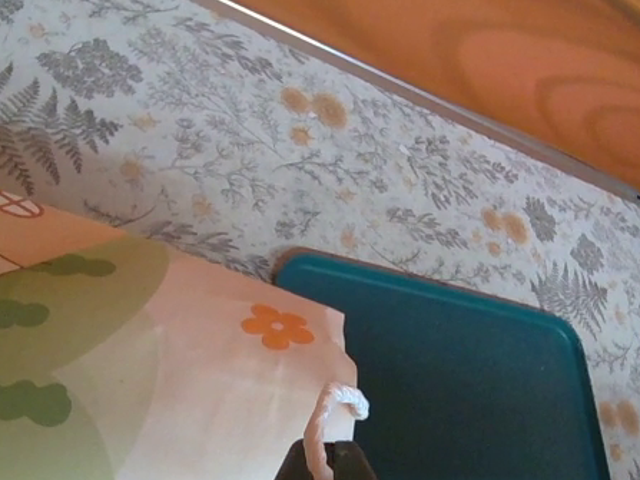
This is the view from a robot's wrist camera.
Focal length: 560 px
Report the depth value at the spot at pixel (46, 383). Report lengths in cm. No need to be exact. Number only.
20

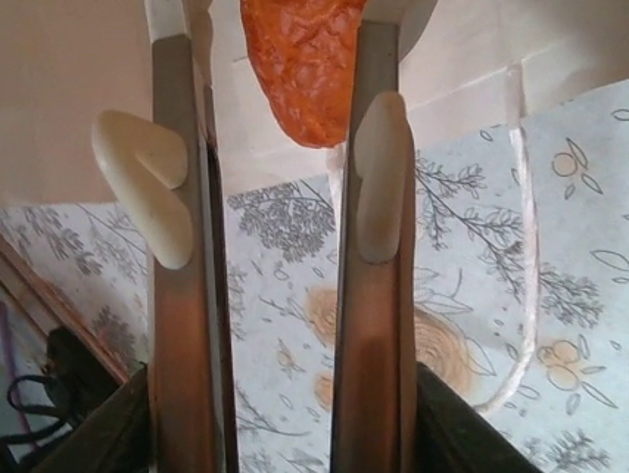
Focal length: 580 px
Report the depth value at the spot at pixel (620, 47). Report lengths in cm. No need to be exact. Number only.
16

